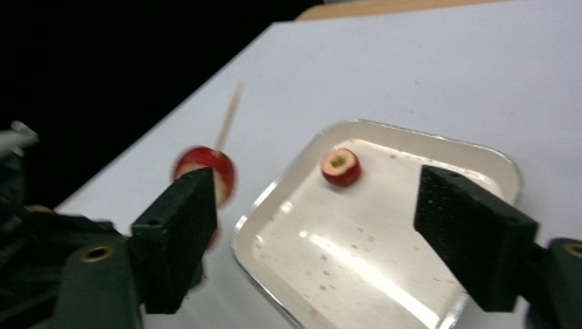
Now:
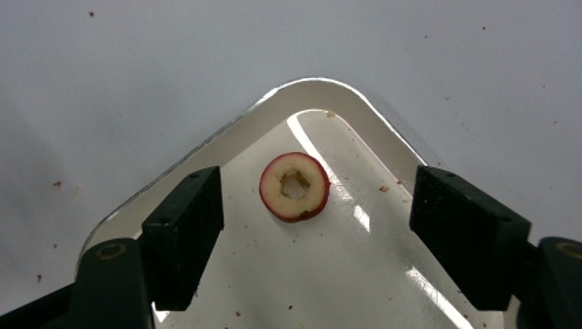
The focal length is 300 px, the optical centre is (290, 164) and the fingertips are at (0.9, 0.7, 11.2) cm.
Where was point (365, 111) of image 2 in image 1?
[378, 127]
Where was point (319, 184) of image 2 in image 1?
[351, 159]
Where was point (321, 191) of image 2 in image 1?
[353, 162]
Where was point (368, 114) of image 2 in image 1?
[380, 128]
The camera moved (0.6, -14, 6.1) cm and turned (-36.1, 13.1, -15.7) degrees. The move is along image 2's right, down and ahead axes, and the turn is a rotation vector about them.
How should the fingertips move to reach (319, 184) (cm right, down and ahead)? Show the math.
Match in image 1: (351, 159)
Lens distortion: small
Corrected for the turn = (351, 159) rotated by (36.1, -13.1, 15.7) degrees = (315, -45)
Parallax in y = -45 - 184 = -229 px
Pixels from centre = -45 - 164 = -209 px
Depth = (focal length · move down - pixels from centre · move ahead) / parallax = (300 · (-14) - (-209) · 6.1) / (-229) = (-4200 - (-1274.9)) / (-229) = -2925.1 / (-229) = 12.8 cm
Right of the camera = (x - centre x) · depth / focal length = (319 - 290) · 12.8 / 300 = 1.2 cm
Down from the camera = (y - centre y) · depth / focal length = (184 - 164) · 12.8 / 300 = 0.9 cm
From the fingertips = (right, down, depth) - fingertips = (1.2, 0.9, 12.8) - (0.9, 0.7, 11.2) = (0.3, 0.2, 1.6) cm
Between the fingers? maybe
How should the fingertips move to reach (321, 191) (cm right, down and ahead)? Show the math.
Match in image 1: (353, 162)
Lens distortion: small
Corrected for the turn = (353, 162) rotated by (36.1, -13.1, 15.7) degrees = (316, -40)
Parallax in y = -40 - 191 = -231 px
Pixels from centre = -40 - 164 = -204 px
Depth = (focal length · move down - pixels from centre · move ahead) / parallax = (300 · (-14) - (-204) · 6.1) / (-231) = (-4200 - (-1244.4)) / (-231) = -2955.6 / (-231) = 12.8 cm
Right of the camera = (x - centre x) · depth / focal length = (321 - 290) · 12.8 / 300 = 1.3 cm
Down from the camera = (y - centre y) · depth / focal length = (191 - 164) · 12.8 / 300 = 1.2 cm
From the fingertips = (right, down, depth) - fingertips = (1.3, 1.2, 12.8) - (0.9, 0.7, 11.2) = (0.4, 0.5, 1.6) cm
Between the fingers? maybe
